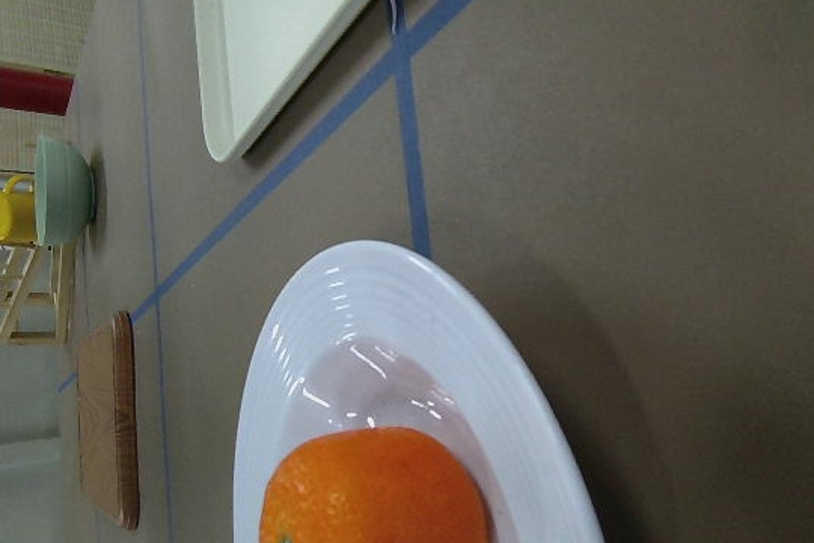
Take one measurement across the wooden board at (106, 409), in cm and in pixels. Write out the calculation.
Real size ≈ 20.1 cm
Endpoints: (103, 325), (111, 516)
Size in pixels = √((111 - 103)² + (516 - 325)²) = 191 px
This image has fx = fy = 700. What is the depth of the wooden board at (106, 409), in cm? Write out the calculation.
Depth = focal length · real size / size in pixels = 700 · 20.1 / 191 = 73.7 cm
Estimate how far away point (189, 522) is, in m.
0.525
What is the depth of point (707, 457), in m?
0.151
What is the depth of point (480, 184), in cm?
21.6
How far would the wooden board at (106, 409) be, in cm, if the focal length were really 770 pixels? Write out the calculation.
Depth = focal length · real size / size in pixels = 770 · 20.1 / 191 = 81.0 cm
